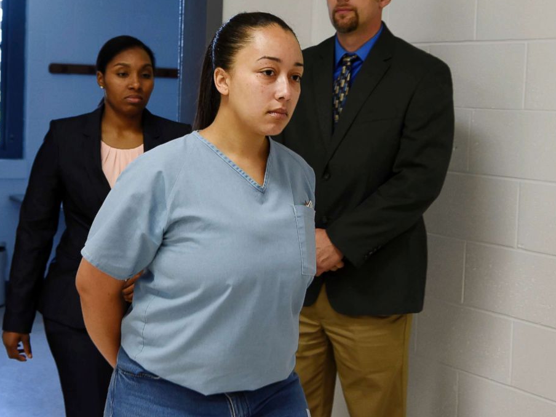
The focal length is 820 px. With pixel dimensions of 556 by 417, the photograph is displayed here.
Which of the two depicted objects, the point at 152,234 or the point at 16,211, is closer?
the point at 152,234

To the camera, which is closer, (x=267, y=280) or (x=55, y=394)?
(x=267, y=280)

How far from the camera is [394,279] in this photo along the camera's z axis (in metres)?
2.32

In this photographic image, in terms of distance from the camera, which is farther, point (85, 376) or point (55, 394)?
point (55, 394)

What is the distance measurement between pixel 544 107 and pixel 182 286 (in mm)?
1370

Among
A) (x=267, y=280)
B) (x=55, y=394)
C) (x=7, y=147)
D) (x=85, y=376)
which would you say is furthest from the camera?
(x=7, y=147)

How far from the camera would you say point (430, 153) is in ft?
7.36

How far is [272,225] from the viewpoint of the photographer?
1.41 m

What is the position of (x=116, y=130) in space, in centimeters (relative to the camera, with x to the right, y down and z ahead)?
(-47, -23, 241)

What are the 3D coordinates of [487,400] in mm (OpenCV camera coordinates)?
(636, 582, 2508)

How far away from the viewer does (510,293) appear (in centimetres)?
242

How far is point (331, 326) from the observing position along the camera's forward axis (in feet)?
7.79

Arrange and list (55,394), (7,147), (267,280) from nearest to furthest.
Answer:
(267,280)
(55,394)
(7,147)

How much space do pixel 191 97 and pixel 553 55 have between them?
4.19 ft

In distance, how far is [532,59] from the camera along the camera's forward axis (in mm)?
2335

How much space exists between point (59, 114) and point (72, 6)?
0.72 meters

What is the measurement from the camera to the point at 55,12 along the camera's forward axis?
5476 millimetres

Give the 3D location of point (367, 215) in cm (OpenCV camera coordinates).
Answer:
(24, 2, 222)

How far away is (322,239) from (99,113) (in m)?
0.76

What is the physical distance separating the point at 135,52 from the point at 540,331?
1.43 metres

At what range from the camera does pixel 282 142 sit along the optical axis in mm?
2474

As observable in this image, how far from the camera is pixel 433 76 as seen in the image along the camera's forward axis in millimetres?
2294

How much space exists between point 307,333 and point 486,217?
0.64 metres
